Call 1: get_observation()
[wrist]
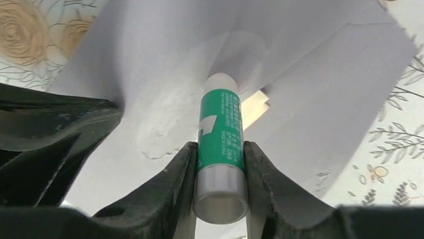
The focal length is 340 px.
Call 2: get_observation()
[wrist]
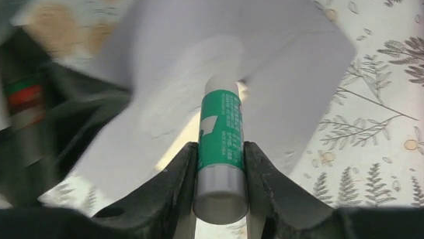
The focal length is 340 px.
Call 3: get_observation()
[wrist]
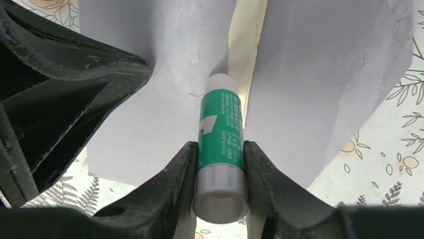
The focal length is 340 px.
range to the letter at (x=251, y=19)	16.0 centimetres
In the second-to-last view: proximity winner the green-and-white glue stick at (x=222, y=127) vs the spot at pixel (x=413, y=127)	The green-and-white glue stick at (x=222, y=127)
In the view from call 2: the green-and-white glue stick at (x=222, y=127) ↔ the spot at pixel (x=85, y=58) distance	15.1 centimetres
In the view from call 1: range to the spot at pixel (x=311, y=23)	15.8 centimetres
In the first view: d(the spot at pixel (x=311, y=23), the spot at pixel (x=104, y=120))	11.2 centimetres
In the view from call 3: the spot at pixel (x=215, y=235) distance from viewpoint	23.0 centimetres
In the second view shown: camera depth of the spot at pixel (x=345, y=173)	24.4 centimetres
